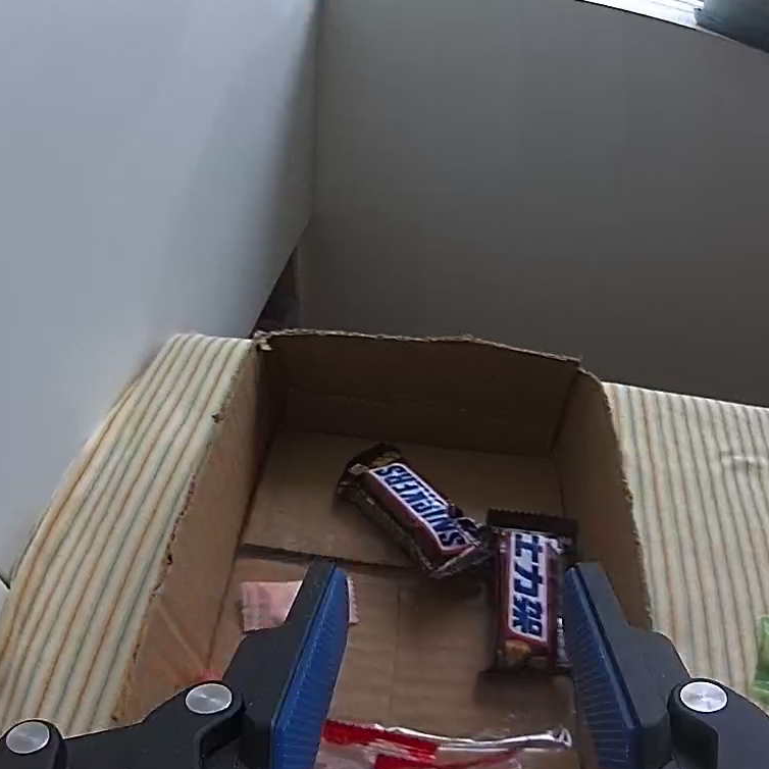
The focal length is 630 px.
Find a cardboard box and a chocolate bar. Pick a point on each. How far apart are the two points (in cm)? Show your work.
Cardboard box: pixel (504, 426), depth: about 32.5 cm
Chocolate bar: pixel (447, 542), depth: about 26.6 cm
Difference across the image: about 5.6 cm
Depth difference = 32.5 - 26.6 = 5.9 cm
Total distance = sqrt(difference across the image^2 + depth difference^2) = sqrt(5.6^2 + 5.9^2) = 8.1 cm
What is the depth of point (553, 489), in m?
0.32
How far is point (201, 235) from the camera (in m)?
0.42
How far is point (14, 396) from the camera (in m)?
0.23
